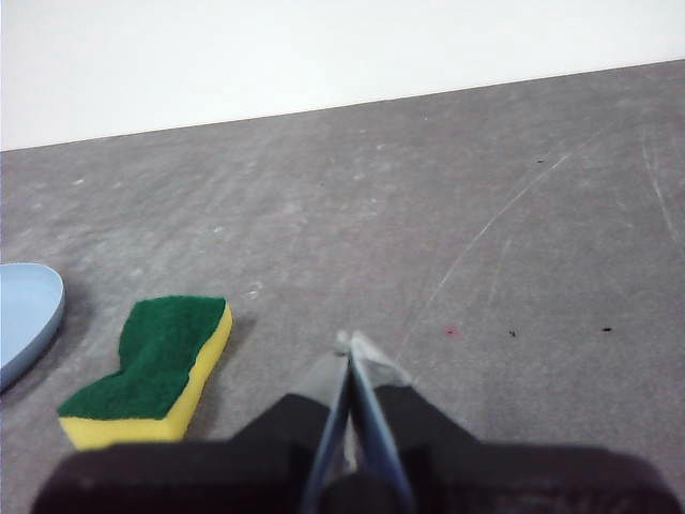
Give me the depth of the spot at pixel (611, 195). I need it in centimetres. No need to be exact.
40
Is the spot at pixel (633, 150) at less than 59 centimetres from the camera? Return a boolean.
True
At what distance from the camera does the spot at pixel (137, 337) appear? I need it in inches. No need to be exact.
12
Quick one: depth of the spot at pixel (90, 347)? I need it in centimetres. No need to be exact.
36
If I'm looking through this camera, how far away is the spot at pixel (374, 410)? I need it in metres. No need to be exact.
0.09
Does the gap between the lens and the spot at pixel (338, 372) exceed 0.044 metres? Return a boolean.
True
